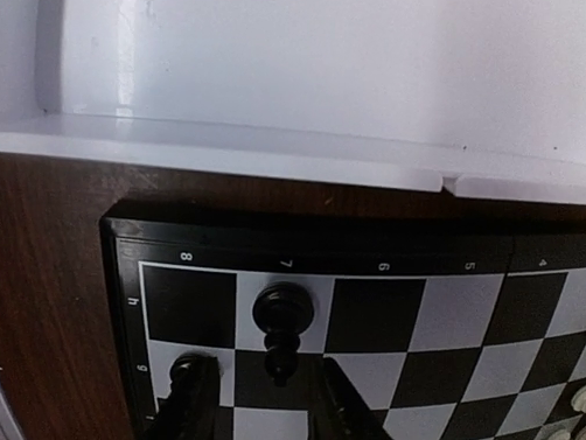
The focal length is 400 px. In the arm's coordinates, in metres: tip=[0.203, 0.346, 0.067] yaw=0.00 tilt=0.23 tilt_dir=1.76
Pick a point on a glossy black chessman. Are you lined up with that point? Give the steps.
Glossy black chessman: at (283, 308)
Spot straight below the gripper: (264, 356)
Gap right in the picture ≈ 0.005 m
Gap up in the picture ≈ 0.005 m
Picture right, in the arm's axes = (cos(yaw), sin(yaw)) = (cos(0.00), sin(0.00)) = (1.000, 0.000)
Picture up, in the arm's axes = (-sin(yaw), cos(yaw)) = (0.000, 1.000)
Move = gap right × picture right + gap up × picture up = 0.005 × (1.000, 0.000) + 0.005 × (0.000, 1.000) = (0.005, 0.005) m
Target = tip + move = (0.203, 0.346) + (0.005, 0.005) = (0.208, 0.351) m
Distance to move = √(0.005² + 0.005²) = 0.007 m
Lined up (within 0.02 m)? 0.007 < 0.02, so yes
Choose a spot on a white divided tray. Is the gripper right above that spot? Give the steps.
White divided tray: at (423, 40)
Spot straight below the gripper: (264, 356)
Gap right in the picture ≈ 0.051 m
Gap up in the picture ≈ 0.087 m
Picture right, in the arm's axes = (cos(yaw), sin(yaw)) = (cos(0.00), sin(0.00)) = (1.000, 0.000)
Picture up, in the arm's axes = (-sin(yaw), cos(yaw)) = (0.000, 1.000)
Move = gap right × picture right + gap up × picture up = 0.051 × (1.000, 0.000) + 0.087 × (0.000, 1.000) = (0.051, 0.087) m
Target = tip + move = (0.203, 0.346) + (0.051, 0.087) = (0.254, 0.433) m
Distance to move = √(0.051² + 0.087²) = 0.101 m
Lined up (within 0.02 m)? 0.101 ≥ 0.02, so no
